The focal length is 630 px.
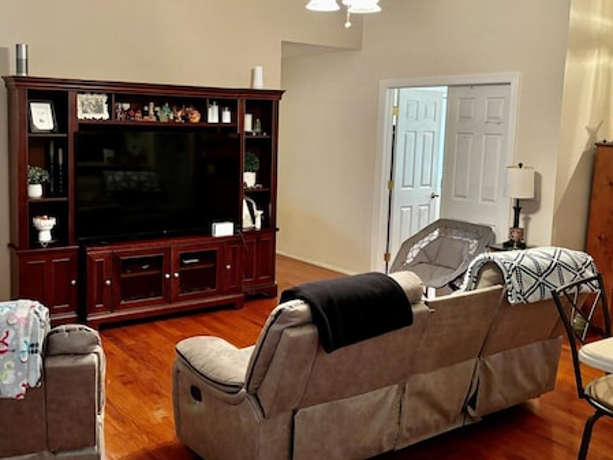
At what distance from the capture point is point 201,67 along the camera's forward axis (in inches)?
217

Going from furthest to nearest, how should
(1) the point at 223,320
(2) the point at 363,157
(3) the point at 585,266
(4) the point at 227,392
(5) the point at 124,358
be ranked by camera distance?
(2) the point at 363,157, (1) the point at 223,320, (5) the point at 124,358, (3) the point at 585,266, (4) the point at 227,392

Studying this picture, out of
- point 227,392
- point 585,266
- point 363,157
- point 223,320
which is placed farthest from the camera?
point 363,157

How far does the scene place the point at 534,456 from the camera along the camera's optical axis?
323cm

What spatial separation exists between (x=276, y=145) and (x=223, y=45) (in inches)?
40.1

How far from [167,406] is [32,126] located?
234 cm

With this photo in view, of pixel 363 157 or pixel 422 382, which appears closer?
pixel 422 382

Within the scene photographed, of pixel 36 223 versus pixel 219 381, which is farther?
pixel 36 223

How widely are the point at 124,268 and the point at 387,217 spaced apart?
2.81 meters

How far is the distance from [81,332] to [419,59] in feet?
15.4

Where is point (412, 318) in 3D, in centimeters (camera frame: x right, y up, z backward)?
(45, -38, -275)

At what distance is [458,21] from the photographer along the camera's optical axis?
565cm

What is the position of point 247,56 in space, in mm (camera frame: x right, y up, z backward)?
(-545, 1609, -5774)

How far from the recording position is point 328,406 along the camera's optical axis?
2.69 metres

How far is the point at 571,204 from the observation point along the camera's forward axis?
17.1 ft

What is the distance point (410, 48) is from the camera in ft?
20.0

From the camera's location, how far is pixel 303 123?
24.0ft

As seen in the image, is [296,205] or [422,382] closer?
[422,382]

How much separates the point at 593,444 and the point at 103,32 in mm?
4395

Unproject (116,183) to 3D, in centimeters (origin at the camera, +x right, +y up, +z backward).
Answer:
(-150, 37, -488)

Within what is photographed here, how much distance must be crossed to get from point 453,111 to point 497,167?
0.70 metres

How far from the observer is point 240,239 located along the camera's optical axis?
5.51 meters

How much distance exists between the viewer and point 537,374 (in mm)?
3600
